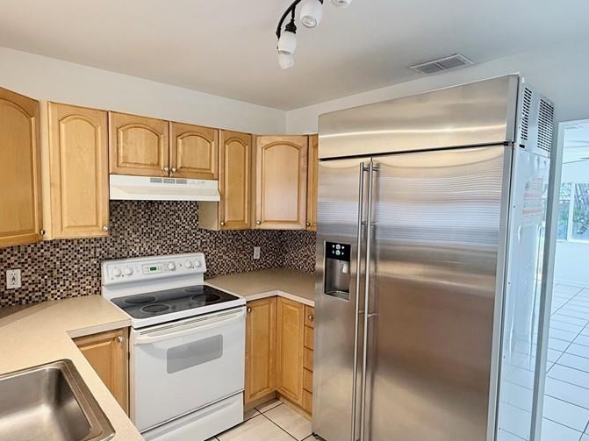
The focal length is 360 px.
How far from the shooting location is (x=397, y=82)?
2.67 m

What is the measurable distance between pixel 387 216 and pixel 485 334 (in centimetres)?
70

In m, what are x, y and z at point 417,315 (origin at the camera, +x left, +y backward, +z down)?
(-0.61, -1.83, 0.48)

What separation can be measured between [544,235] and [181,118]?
2559 millimetres

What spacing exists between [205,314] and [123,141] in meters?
1.22

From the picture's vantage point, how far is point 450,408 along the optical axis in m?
1.73

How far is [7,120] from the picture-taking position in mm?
1722

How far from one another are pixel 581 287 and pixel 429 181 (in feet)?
23.4

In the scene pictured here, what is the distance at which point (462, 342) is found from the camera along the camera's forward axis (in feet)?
5.51

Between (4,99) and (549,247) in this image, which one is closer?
(4,99)

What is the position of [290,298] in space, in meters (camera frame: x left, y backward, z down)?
(0.03, -2.68, 0.58)

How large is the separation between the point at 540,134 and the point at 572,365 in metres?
3.01

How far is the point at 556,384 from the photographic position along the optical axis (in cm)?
326

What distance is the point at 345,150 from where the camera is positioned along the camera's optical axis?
2.12 meters

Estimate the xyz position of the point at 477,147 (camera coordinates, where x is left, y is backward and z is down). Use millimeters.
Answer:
(-789, -1601, -315)

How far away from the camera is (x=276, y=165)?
9.58 ft

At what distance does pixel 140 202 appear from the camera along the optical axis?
8.64 ft

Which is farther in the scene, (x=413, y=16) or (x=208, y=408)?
(x=208, y=408)

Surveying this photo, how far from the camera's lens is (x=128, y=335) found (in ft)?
6.76

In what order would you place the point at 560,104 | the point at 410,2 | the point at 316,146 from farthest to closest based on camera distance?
the point at 316,146
the point at 560,104
the point at 410,2

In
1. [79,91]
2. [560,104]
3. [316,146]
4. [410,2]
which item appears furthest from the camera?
[316,146]

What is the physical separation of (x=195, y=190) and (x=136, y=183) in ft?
1.32
